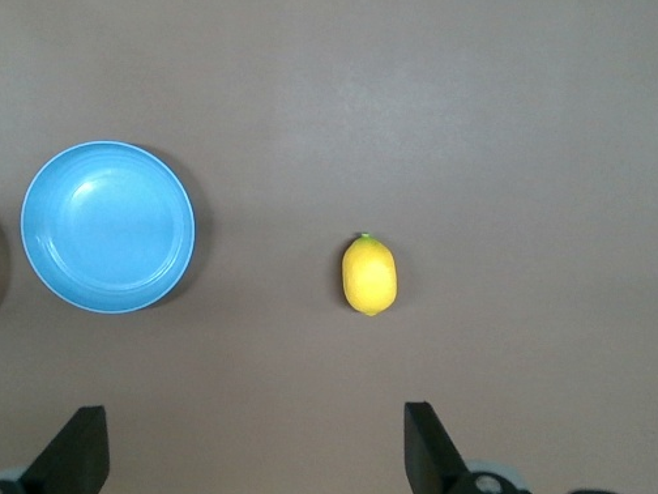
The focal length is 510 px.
Can you see a lemon?
Yes.
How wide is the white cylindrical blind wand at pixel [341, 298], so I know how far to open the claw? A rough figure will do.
I can't find the white cylindrical blind wand in this picture.
